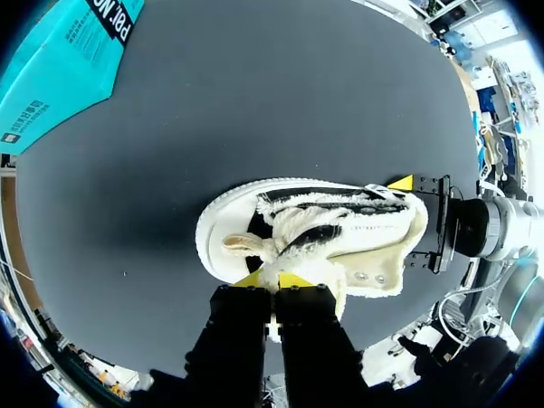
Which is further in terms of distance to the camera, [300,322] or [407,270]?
[407,270]

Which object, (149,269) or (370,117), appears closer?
(149,269)

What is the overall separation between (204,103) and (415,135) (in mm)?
302

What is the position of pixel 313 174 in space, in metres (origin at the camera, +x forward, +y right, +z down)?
(0.201, 0.045, -0.032)

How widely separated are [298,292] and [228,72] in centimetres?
21.9

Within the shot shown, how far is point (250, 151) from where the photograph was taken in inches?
7.39

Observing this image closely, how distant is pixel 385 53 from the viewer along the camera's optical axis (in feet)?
0.675

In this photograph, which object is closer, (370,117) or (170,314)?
(170,314)

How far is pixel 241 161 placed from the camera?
18.7 centimetres

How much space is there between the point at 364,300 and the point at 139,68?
17.67 inches

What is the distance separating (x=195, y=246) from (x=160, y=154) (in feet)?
0.341

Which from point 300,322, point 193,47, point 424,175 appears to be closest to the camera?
point 300,322

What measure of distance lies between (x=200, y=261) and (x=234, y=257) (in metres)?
0.049

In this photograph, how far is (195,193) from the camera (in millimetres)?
182

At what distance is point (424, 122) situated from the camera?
9.01 inches

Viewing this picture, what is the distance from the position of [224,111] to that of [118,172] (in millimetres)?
140

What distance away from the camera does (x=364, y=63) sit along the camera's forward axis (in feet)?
0.658

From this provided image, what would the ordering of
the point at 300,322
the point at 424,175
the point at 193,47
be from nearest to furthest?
the point at 300,322 → the point at 193,47 → the point at 424,175

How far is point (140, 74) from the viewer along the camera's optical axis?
6.07 inches

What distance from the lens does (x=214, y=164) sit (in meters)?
0.183

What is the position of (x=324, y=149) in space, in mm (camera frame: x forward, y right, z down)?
(201, 58, -60)

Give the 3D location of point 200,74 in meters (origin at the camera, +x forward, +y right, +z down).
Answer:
(0.170, -0.082, -0.146)

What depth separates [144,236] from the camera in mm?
175
